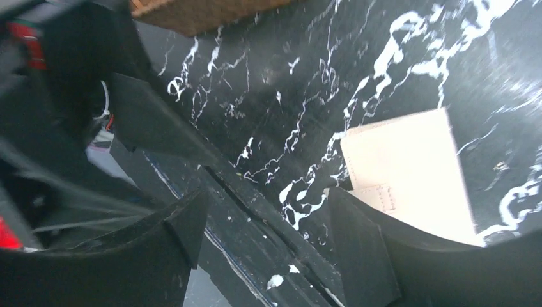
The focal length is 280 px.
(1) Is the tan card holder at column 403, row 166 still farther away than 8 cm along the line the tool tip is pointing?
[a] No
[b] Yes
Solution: a
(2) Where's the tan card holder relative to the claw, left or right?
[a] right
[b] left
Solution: a
